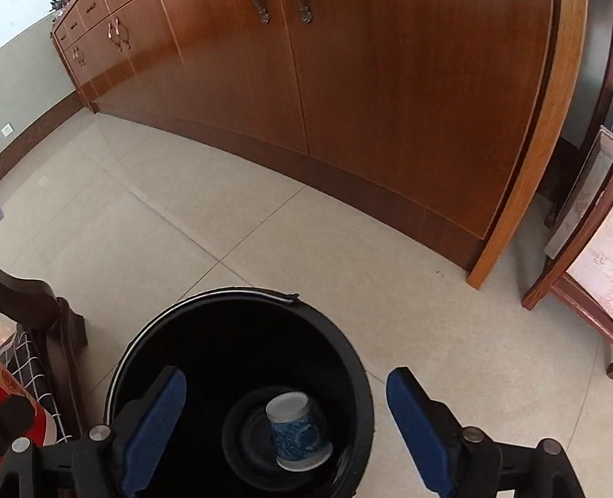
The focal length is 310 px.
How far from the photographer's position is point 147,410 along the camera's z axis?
73 mm

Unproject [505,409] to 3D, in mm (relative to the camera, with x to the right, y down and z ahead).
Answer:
(335, 247, 370)

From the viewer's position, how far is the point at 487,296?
19.65 inches

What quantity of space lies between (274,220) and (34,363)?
23.14 inches

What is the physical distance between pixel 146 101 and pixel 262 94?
686 mm

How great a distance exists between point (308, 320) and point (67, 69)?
2597 millimetres

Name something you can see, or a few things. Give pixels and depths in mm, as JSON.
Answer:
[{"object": "black bin", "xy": [232, 423], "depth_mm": 359}, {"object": "long wooden cabinet", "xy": [381, 71], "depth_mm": 373}, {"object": "blue patterned cup", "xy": [299, 436], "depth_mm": 283}]

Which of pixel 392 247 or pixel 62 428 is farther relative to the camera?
pixel 392 247

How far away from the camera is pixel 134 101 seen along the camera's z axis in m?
1.027

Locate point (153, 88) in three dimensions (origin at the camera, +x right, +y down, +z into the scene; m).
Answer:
(-0.498, -0.568, 0.841)

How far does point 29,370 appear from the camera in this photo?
1.159 feet

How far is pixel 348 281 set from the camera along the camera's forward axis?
55.2 cm

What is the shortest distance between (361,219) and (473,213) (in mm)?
256

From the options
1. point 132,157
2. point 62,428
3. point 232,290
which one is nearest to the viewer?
point 232,290

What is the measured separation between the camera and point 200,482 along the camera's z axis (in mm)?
257

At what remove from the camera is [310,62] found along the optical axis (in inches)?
17.27

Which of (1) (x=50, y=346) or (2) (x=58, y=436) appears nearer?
(2) (x=58, y=436)

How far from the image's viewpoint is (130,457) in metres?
0.055
